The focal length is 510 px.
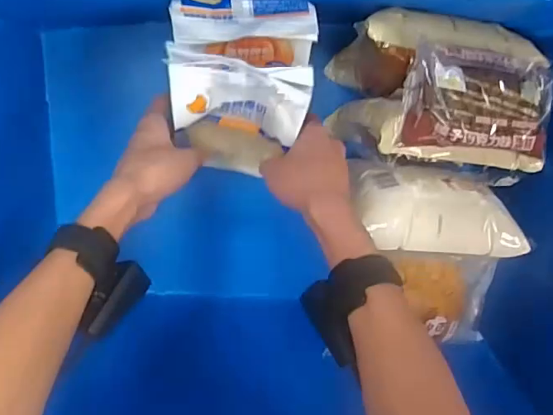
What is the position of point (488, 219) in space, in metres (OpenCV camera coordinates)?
(0.211, 0.008, 0.469)

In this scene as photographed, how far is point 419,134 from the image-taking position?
0.429 metres

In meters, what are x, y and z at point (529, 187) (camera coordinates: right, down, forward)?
(0.260, -0.023, 0.469)

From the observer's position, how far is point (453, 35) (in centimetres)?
42.5

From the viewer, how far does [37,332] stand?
0.915 ft

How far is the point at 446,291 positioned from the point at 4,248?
46.4 centimetres

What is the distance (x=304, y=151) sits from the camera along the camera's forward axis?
434 mm

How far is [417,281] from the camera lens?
0.517 m

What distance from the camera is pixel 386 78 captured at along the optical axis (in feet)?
1.531

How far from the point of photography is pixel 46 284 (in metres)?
0.298

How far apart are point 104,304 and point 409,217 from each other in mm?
282

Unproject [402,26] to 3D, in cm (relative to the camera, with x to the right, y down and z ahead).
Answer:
(11.9, -15.7, 42.3)

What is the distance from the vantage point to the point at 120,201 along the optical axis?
1.207 feet

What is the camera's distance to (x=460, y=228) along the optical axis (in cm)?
46.7
